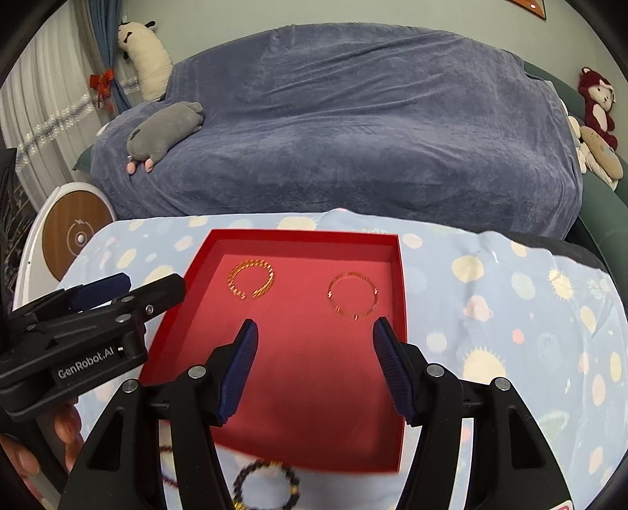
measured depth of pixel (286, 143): 0.726 meters
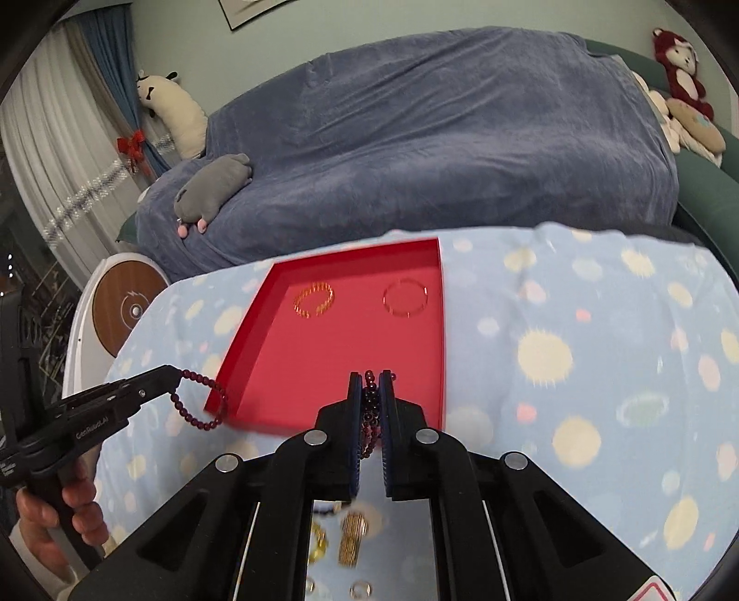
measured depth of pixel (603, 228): 0.677 meters
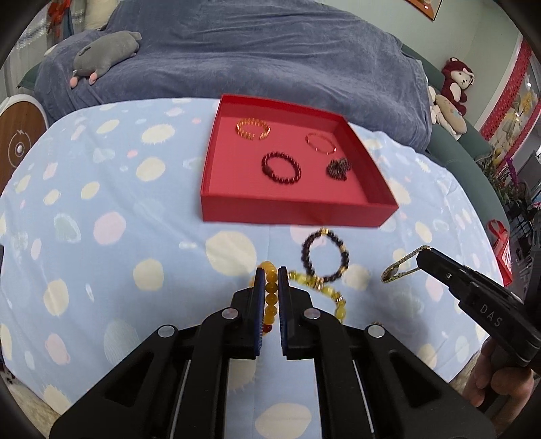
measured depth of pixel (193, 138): 0.302 meters
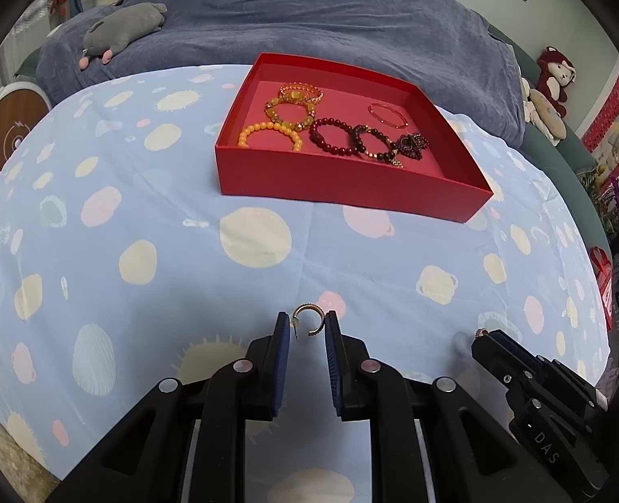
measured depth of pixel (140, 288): 0.137 meters
